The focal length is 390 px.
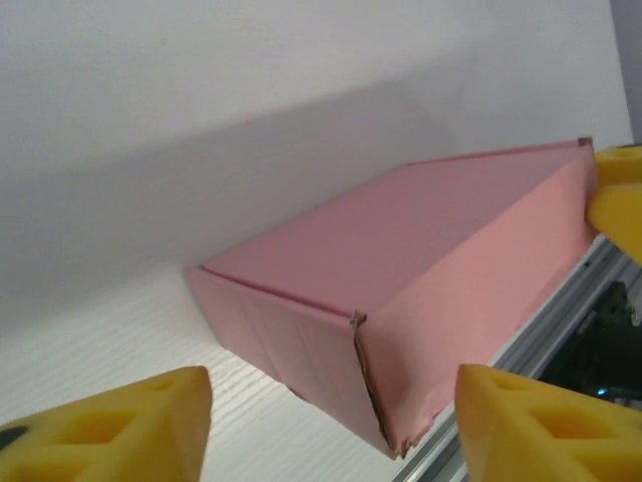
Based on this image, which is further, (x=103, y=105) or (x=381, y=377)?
(x=103, y=105)

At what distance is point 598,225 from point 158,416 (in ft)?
0.507

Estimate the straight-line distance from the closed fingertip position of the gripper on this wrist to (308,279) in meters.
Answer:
0.034

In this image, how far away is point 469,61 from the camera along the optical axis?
0.294m

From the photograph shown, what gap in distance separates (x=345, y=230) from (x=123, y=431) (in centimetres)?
10.6

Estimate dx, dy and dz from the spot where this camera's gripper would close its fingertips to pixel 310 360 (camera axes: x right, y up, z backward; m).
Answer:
(-0.004, 0.001, -0.016)

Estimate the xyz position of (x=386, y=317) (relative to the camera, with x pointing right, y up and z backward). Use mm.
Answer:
(16, -18, -93)

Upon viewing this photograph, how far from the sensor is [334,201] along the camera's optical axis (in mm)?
207

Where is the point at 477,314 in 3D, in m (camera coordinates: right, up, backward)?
(0.047, -0.022, -0.116)

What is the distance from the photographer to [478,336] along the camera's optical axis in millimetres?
116

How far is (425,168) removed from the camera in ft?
0.698

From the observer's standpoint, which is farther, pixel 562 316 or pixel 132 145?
pixel 562 316

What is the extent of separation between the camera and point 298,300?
4.29 inches

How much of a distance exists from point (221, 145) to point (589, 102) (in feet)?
1.410

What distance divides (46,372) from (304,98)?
163mm

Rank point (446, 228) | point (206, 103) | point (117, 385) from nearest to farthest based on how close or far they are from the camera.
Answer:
point (446, 228), point (117, 385), point (206, 103)

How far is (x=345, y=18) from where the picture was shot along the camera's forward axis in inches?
8.75

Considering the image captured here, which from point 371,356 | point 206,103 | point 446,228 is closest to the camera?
point 371,356

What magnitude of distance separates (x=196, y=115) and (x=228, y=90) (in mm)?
21

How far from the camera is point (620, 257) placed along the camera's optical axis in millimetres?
415

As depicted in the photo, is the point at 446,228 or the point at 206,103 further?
the point at 206,103

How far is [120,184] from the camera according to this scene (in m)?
0.152

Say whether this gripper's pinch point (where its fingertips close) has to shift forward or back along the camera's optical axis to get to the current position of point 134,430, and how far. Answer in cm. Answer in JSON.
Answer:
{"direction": "back", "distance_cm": 2.9}

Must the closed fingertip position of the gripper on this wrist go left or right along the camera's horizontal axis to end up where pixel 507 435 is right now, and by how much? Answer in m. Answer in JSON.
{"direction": "right", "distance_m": 0.031}

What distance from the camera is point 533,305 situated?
13.5 centimetres

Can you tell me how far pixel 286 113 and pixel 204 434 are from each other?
0.153 meters

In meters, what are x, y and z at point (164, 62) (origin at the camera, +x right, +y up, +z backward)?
(-0.064, 0.074, -0.163)
